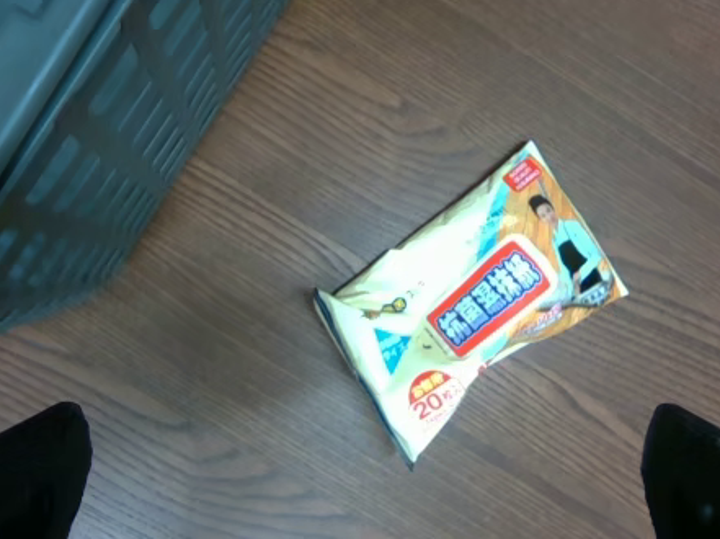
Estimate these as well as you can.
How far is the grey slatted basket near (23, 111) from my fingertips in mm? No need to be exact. 113
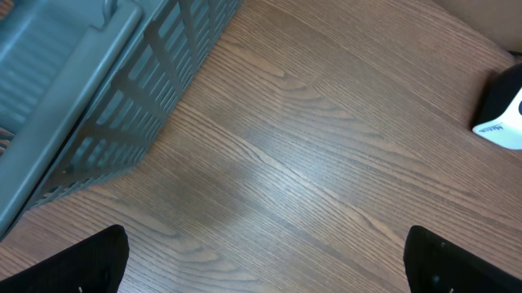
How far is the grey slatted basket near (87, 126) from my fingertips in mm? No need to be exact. 126
